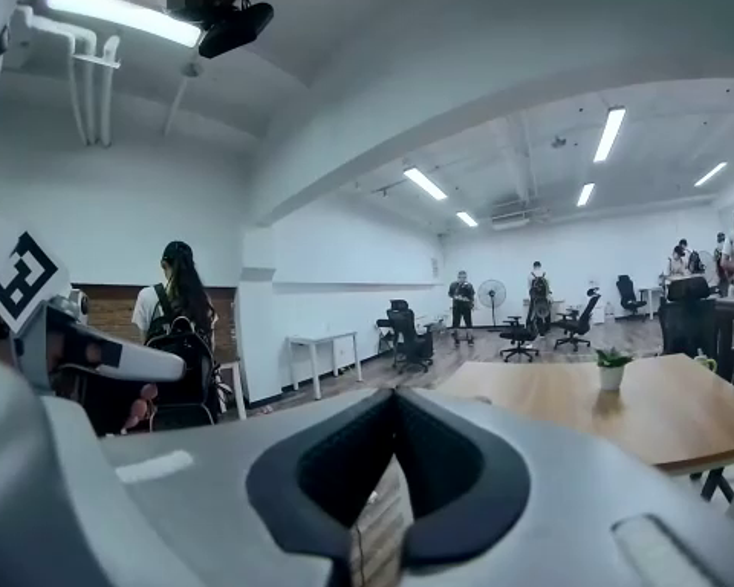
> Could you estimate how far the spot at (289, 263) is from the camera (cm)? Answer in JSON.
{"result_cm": 308}
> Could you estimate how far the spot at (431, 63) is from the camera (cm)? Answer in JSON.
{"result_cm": 96}
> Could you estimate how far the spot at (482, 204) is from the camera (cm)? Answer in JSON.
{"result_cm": 514}
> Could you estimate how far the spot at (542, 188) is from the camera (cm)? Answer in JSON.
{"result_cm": 433}
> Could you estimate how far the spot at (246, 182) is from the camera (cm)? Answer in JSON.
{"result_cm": 257}
